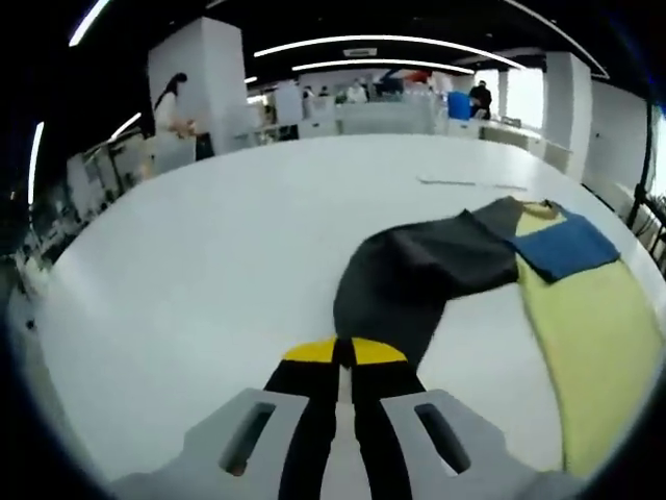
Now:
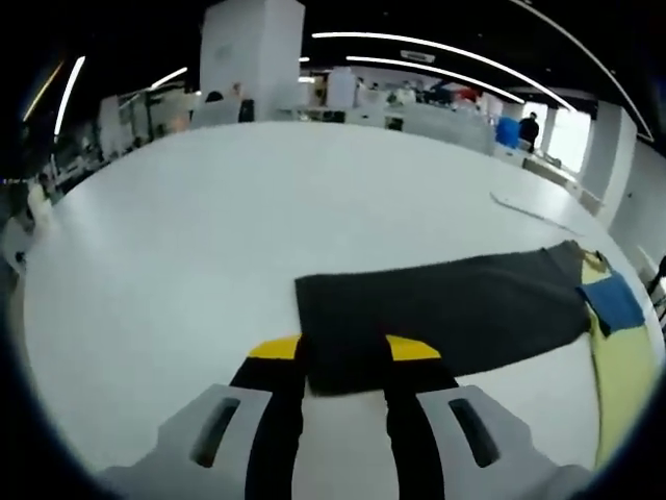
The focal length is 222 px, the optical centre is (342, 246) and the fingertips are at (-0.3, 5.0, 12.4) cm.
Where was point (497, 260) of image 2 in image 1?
[413, 234]
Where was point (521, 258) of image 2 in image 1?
[436, 227]
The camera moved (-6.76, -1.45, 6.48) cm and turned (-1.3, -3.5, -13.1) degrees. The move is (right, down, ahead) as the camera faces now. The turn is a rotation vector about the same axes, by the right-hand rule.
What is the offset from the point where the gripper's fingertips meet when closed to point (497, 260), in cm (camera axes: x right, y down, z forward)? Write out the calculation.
In image 1: (413, 234)
Lens distortion: too large to triangulate
Depth ~ 20.4 cm
Right of the camera ~ 17.5 cm
Down from the camera ~ 1.6 cm
Offset = (right, down, depth) - fingertips = (17.5, 1.6, 20.4) - (-0.3, 5.0, 12.4) = (17.8, -3.4, 8.0) cm
Between the fingers? no
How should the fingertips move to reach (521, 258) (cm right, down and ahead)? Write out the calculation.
In image 1: (436, 227)
Lens distortion: too large to triangulate
Depth ~ 20.8 cm
Right of the camera ~ 22.3 cm
Down from the camera ~ 1.5 cm
Offset = (right, down, depth) - fingertips = (22.3, 1.5, 20.8) - (-0.3, 5.0, 12.4) = (22.6, -3.5, 8.4) cm
Between the fingers? no
